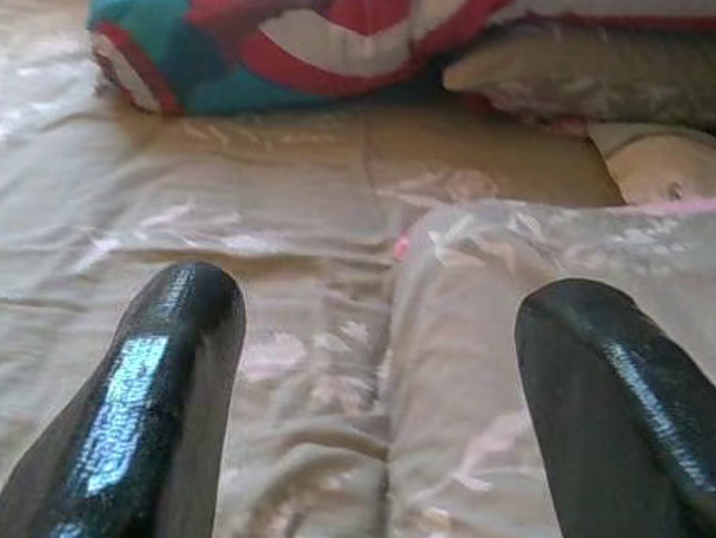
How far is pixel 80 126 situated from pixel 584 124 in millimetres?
664

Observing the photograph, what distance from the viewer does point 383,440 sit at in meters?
0.54

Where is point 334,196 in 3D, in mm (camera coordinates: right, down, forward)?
(-27, -84, 785)

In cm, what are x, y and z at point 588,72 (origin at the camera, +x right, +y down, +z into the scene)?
(28.4, -24.1, 83.1)

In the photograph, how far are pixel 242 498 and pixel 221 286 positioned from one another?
421 millimetres

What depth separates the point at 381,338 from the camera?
2.046 feet

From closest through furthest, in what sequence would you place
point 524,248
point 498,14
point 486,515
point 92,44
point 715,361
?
point 486,515 → point 715,361 → point 524,248 → point 498,14 → point 92,44

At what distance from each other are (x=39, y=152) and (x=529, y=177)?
60.8 cm

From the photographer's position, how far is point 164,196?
0.77m

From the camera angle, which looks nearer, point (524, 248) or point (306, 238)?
point (524, 248)

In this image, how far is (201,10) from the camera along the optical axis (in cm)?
81.8

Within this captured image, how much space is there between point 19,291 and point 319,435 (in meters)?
0.33

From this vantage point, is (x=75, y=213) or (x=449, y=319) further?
(x=75, y=213)

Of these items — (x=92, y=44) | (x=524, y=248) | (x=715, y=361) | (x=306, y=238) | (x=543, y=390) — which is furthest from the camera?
(x=92, y=44)

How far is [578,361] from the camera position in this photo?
8.6 cm

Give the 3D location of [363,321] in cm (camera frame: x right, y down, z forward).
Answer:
(0.5, 5.0, 63.6)

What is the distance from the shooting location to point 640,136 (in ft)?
2.73

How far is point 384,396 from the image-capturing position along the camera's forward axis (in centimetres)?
57.2

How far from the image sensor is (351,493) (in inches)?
19.48

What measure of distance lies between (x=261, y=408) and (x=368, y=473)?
0.345 feet

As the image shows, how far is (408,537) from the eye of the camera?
1.370 ft

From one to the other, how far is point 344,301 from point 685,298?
0.30 metres

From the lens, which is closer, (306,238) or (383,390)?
(383,390)
